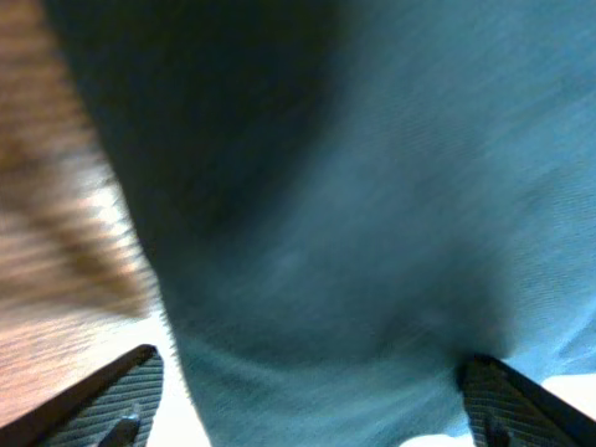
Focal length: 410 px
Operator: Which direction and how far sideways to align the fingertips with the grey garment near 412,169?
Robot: right: 1.0 inches
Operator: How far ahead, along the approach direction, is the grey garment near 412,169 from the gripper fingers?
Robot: 1.0 inches
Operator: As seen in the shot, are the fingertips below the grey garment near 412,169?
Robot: yes
